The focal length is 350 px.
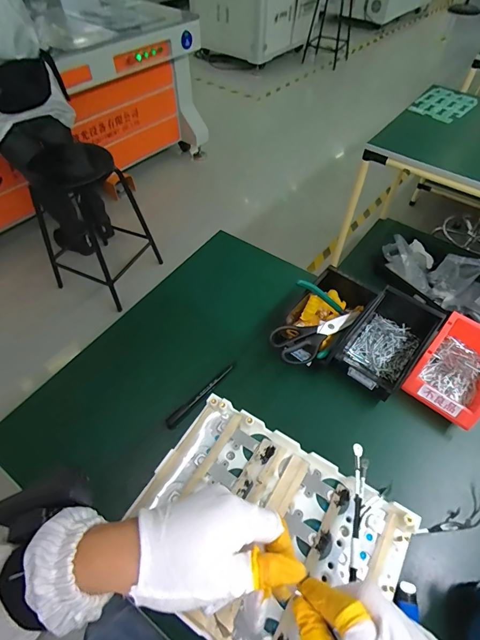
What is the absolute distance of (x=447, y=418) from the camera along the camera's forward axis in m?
0.53

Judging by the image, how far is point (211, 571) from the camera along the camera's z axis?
23.7 centimetres

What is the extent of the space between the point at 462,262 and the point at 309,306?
1.13 metres

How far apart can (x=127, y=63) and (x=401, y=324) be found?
1.69 m

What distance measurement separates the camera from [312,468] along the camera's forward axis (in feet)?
1.18

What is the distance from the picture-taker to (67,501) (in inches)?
10.85

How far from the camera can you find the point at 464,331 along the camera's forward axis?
0.58 metres

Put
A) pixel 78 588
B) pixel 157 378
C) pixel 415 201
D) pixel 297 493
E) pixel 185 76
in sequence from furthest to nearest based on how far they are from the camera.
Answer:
pixel 415 201
pixel 185 76
pixel 157 378
pixel 297 493
pixel 78 588

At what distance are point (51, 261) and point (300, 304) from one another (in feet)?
4.88

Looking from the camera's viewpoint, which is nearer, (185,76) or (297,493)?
(297,493)

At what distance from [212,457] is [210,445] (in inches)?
0.60

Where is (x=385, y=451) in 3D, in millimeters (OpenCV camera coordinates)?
(224, 201, 539)

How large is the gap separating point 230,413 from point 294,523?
12.4 centimetres

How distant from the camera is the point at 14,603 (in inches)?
9.40

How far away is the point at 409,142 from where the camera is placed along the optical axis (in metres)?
1.27

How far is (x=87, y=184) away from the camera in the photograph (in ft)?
4.51

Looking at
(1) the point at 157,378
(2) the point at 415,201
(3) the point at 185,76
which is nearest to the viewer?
(1) the point at 157,378

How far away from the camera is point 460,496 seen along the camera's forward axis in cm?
48.9

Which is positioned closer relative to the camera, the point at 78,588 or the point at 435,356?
the point at 78,588

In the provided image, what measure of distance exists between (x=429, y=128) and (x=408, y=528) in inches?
53.88

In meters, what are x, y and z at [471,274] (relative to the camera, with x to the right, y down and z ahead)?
(0.931, -0.184, 1.416)

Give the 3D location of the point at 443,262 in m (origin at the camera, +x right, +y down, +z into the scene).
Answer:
(0.854, -0.240, 1.477)

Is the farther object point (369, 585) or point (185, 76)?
point (185, 76)
